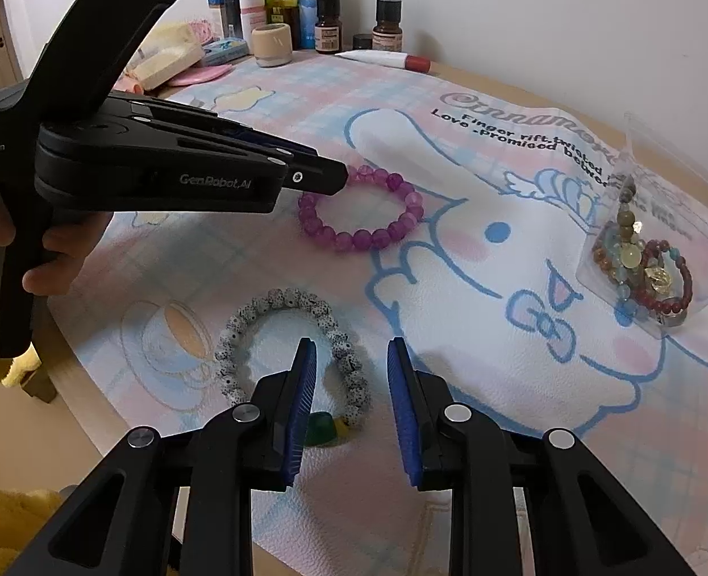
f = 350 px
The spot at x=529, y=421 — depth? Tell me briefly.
The distance from the camera to the spot at x=529, y=421 is 4.8 in.
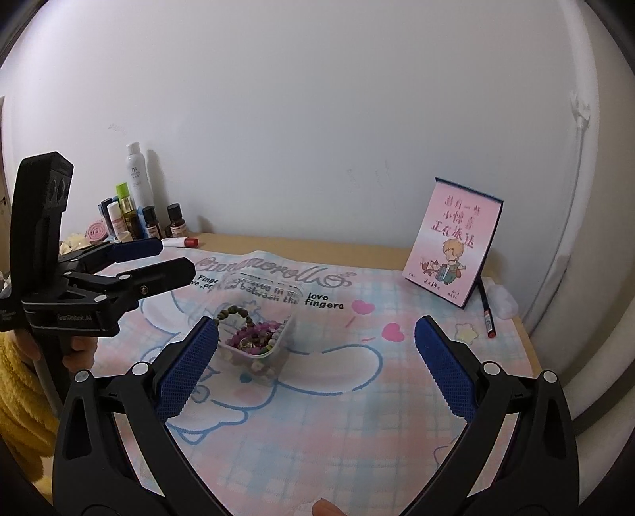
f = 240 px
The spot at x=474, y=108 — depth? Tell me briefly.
The distance from the camera to the spot at x=474, y=108 is 11.9 in.
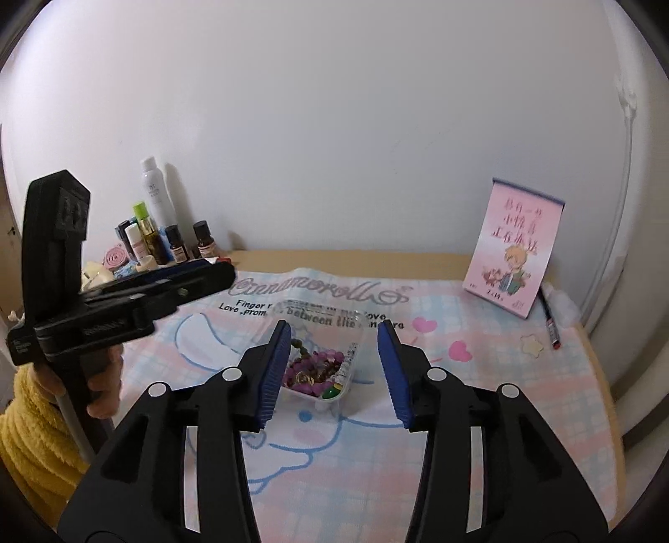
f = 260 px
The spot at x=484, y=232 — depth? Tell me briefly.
The distance from the camera to the spot at x=484, y=232 is 11.4 in.
